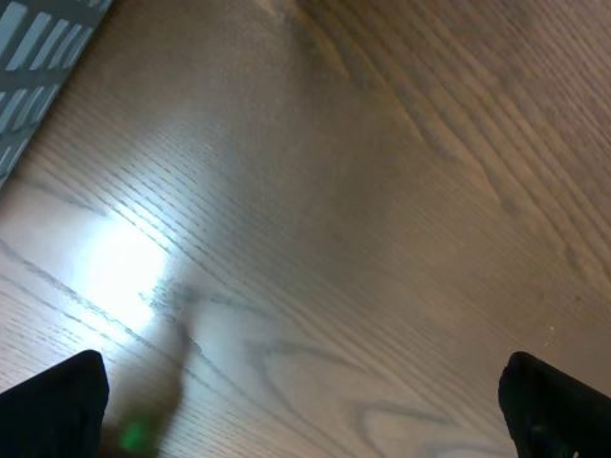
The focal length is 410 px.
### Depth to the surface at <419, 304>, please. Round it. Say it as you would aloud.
thirty-six centimetres

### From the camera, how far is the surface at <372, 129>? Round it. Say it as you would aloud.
thirty-one centimetres

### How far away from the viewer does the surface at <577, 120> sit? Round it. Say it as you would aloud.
thirty-three centimetres

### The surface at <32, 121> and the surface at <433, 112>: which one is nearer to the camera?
the surface at <32, 121>

